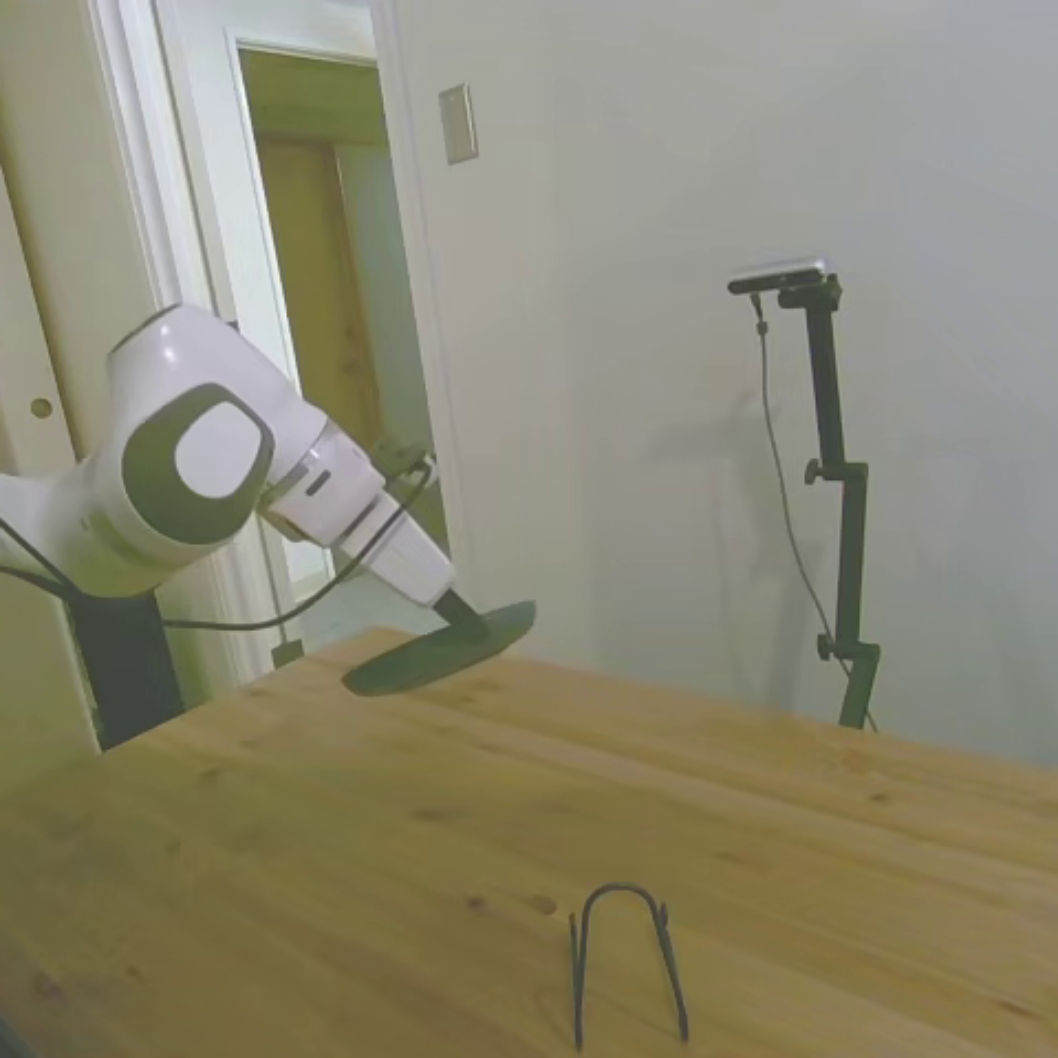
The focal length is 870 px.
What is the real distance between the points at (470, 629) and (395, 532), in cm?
16.6
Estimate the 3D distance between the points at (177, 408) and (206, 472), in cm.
4.3
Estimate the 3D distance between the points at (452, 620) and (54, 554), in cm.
29.6
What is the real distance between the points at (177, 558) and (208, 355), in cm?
13.3
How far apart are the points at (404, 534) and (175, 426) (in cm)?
16.0
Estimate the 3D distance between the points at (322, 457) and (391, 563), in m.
0.092
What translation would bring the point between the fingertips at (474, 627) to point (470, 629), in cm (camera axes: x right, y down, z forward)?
-0.3, 0.1, -1.1
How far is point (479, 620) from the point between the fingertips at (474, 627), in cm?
1.2
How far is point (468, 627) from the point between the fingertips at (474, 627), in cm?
1.4
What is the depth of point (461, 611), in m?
0.707
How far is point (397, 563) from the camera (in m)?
0.582
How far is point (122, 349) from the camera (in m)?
0.546
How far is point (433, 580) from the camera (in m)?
0.593
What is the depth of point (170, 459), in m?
0.501
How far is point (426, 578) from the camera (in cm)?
59.1
